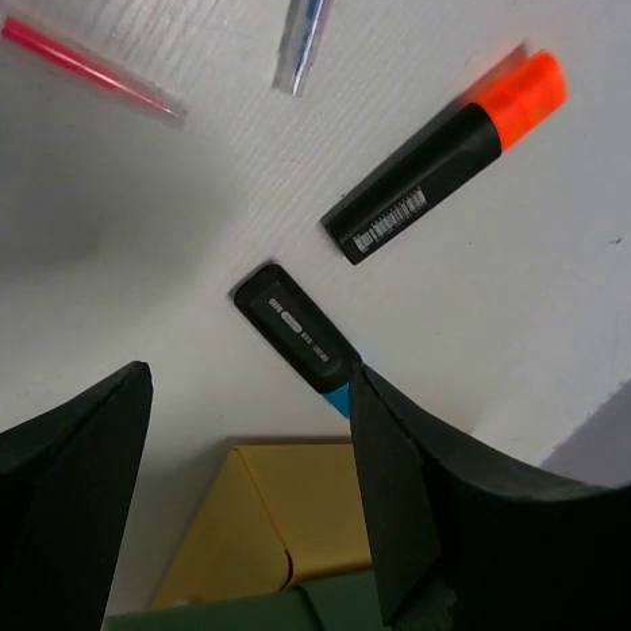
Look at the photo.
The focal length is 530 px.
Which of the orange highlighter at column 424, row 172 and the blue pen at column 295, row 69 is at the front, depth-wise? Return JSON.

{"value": "blue pen"}

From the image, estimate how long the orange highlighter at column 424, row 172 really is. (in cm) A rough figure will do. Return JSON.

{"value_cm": 11}

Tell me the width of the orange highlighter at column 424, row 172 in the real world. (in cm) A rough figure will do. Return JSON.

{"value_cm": 2}

